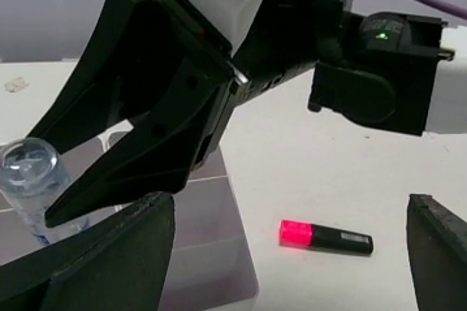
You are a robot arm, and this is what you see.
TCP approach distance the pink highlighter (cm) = 19.2
